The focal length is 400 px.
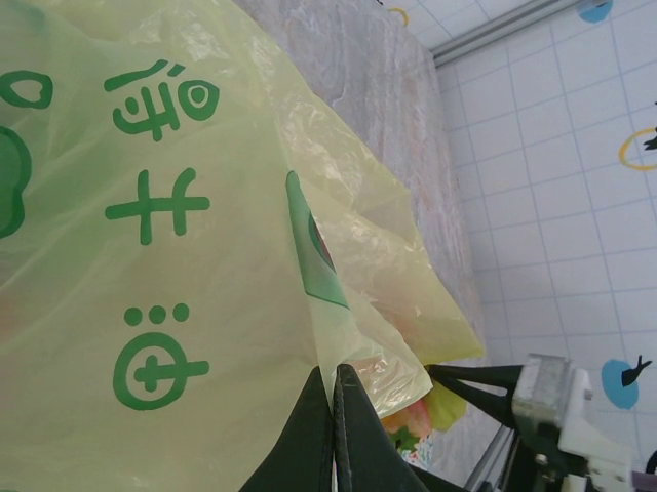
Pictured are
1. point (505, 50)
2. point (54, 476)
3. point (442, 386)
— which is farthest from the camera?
point (505, 50)

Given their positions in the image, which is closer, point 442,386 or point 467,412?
point 442,386

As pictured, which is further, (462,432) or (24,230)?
(462,432)

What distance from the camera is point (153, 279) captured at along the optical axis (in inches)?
7.04

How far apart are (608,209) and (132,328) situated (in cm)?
75.1

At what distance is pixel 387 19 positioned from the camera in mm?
616

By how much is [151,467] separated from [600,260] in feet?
2.434

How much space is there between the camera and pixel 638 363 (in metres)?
0.649

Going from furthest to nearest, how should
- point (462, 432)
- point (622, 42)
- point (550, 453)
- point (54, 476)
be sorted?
point (622, 42), point (462, 432), point (550, 453), point (54, 476)

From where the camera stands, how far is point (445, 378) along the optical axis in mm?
317

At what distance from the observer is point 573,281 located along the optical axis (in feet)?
2.291

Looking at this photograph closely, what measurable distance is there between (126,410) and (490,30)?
84.1 centimetres

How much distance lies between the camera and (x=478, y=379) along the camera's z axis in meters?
0.300

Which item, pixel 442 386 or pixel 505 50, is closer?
pixel 442 386

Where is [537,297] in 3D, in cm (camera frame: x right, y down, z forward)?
(38.4, 9.1, 73.1)

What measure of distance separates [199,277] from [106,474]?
0.089 m

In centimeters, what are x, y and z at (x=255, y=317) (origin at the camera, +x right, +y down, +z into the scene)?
(-3.3, 3.2, 18.3)

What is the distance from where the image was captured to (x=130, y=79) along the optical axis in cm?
18.7

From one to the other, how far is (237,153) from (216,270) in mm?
56

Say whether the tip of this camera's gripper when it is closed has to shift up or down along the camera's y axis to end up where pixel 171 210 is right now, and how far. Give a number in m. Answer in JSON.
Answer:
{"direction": "up", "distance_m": 0.050}

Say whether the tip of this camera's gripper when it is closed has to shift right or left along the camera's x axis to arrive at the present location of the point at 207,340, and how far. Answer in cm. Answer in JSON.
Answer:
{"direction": "left", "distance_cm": 5.5}

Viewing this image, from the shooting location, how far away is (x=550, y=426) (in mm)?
200

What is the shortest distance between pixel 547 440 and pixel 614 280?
591 mm

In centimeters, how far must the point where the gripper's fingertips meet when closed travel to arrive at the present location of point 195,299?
10.7

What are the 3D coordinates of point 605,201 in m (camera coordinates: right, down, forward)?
(0.468, -0.078, 0.671)

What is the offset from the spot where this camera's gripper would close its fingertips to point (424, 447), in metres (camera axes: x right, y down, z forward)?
(0.108, 0.192, 0.354)

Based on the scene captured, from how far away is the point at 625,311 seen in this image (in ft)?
2.154
